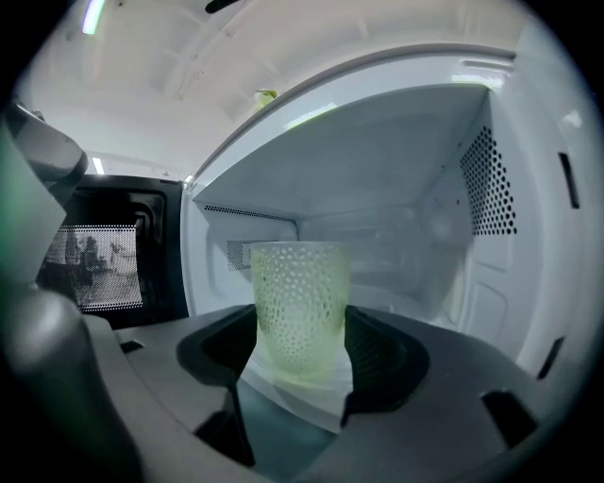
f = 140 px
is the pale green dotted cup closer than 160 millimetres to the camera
Yes.
